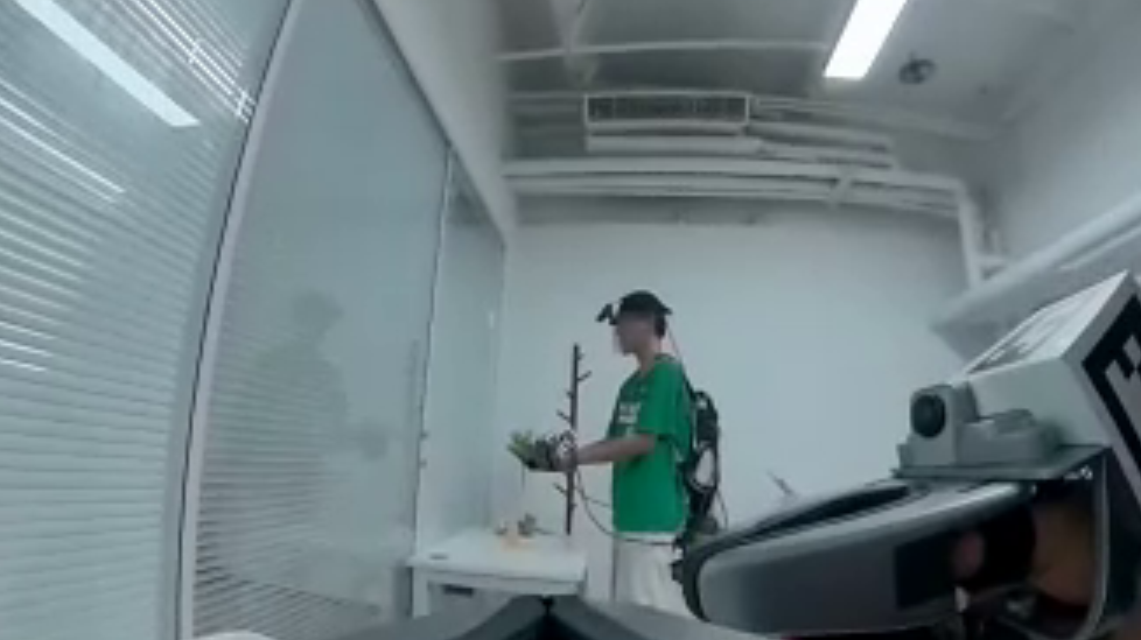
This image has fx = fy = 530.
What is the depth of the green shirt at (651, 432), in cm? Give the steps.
Real size ≈ 59.2 cm
Endpoints: (651, 368), (651, 533)
Size in the image = 533 - 368 = 165 px
Distance from the camera = focal length × real size / size in the image = 530 × 59.2 / 165 = 190.2 cm
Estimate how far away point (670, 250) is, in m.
3.133
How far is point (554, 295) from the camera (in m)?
3.112
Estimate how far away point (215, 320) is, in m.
0.839
